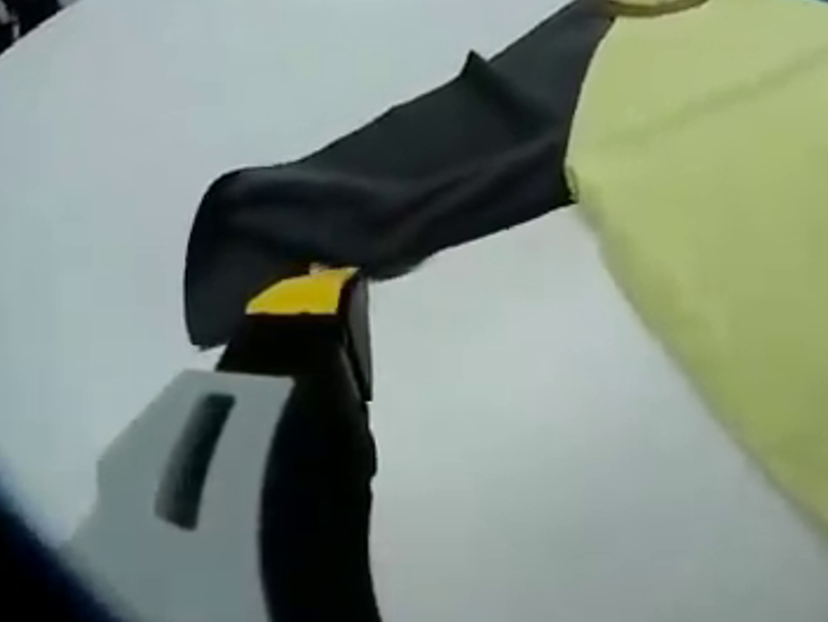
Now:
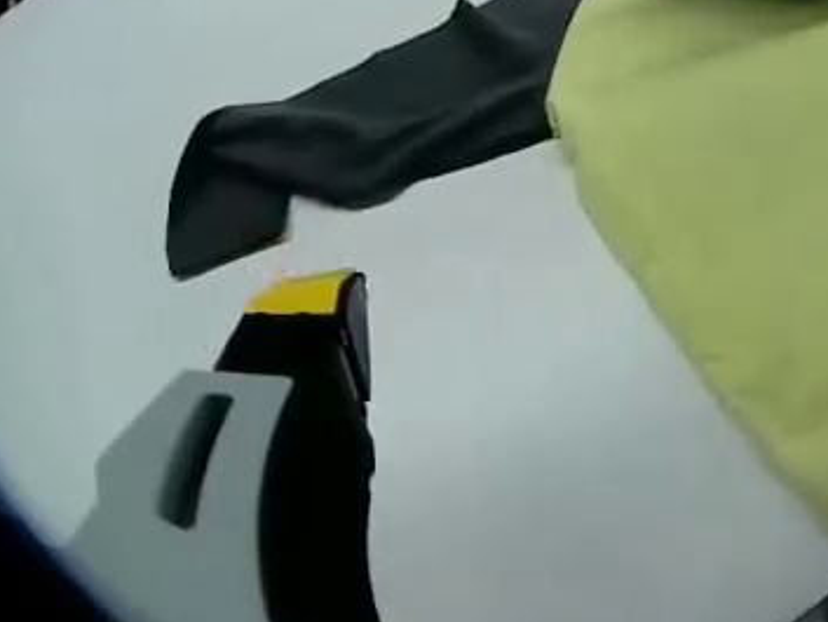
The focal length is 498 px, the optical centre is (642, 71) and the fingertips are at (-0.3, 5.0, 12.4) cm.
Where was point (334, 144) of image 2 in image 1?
[352, 210]
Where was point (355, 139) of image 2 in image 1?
[374, 205]
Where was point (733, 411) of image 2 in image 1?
[757, 459]
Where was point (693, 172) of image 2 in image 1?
[715, 230]
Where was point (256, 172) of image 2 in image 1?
[274, 240]
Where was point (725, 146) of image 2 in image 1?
[747, 200]
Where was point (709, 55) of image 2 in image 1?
[727, 104]
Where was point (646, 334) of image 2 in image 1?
[667, 388]
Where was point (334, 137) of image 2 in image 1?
[352, 202]
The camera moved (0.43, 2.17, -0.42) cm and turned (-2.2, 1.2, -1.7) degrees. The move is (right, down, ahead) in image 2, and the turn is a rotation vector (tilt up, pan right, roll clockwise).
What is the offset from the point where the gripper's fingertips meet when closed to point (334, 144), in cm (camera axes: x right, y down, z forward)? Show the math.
Match in image 1: (352, 210)
Lens distortion: too large to triangulate
Estimated depth ≈ 23.9 cm
Right of the camera ≈ -17.3 cm
Down from the camera ≈ 4.1 cm
From the fingertips = (right, down, depth) − fingertips = (-17.3, 4.1, 23.9) − (-0.3, 5.0, 12.4) = (-17.0, -0.9, 11.5) cm
Would the fingertips close on that exact spot? no
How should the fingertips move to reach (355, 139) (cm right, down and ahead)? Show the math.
Match in image 1: (374, 205)
Lens distortion: too large to triangulate
Estimated depth ≈ 24.3 cm
Right of the camera ≈ -16.0 cm
Down from the camera ≈ 3.8 cm
From the fingertips = (right, down, depth) − fingertips = (-16.0, 3.8, 24.3) − (-0.3, 5.0, 12.4) = (-15.7, -1.2, 11.9) cm
Would the fingertips close on that exact spot? no
